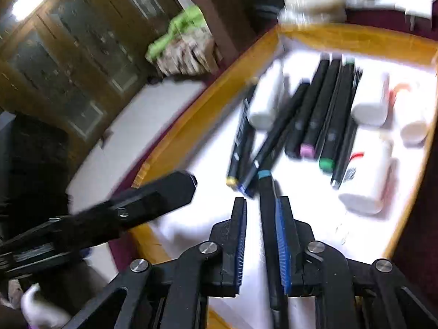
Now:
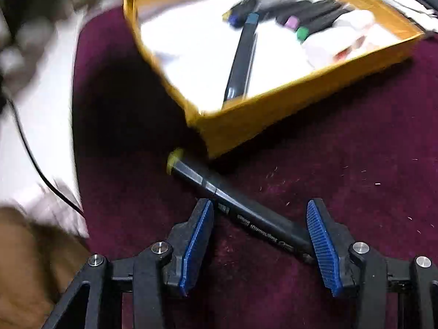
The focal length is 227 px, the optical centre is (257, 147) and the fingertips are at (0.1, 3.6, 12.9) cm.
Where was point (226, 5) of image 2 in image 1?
[226, 159]
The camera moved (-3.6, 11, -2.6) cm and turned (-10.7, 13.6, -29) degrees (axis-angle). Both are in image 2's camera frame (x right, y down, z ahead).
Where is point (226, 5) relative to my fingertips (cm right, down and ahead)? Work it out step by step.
Match in image 1: (226, 159)
Lens distortion: too large to triangulate
Estimated depth ~ 24.3 cm
Right of the camera ~ -3.9 cm
Down from the camera ~ -17.7 cm
From the fingertips = (right, down, depth) - fingertips = (-3.9, -17.7, 24.3) - (0.1, 3.6, 12.9) = (-4.0, -21.3, 11.4) cm
If I closed now, would that point be between the fingertips? no
